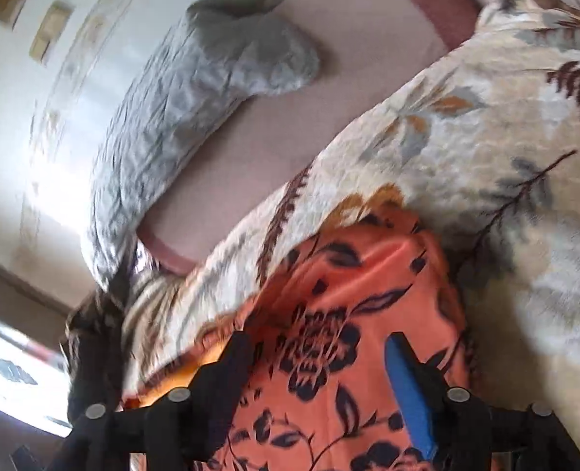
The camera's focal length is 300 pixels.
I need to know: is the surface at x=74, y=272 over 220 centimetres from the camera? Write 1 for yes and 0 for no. 0
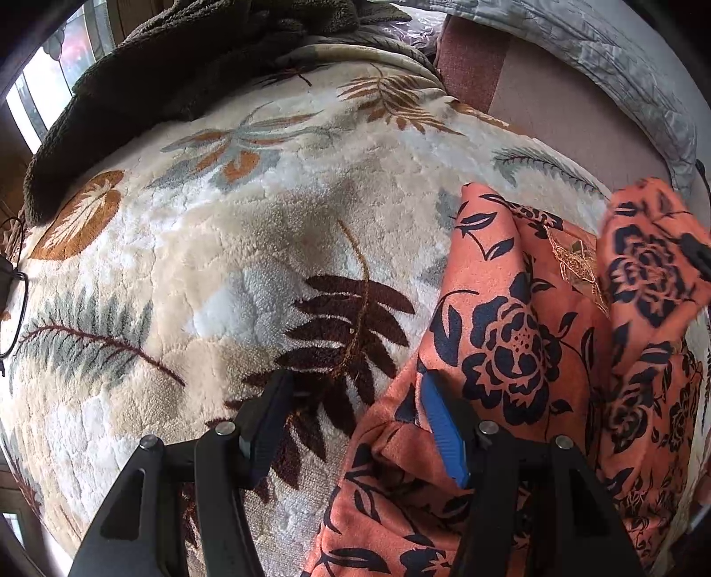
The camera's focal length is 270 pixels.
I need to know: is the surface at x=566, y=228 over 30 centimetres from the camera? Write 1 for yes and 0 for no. 0
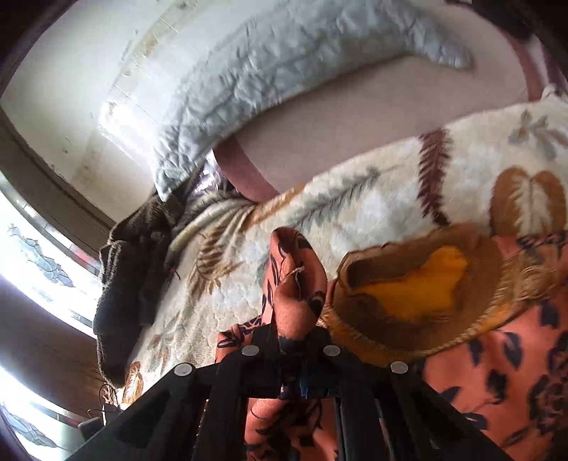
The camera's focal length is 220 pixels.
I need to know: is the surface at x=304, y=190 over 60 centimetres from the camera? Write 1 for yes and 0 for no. 0
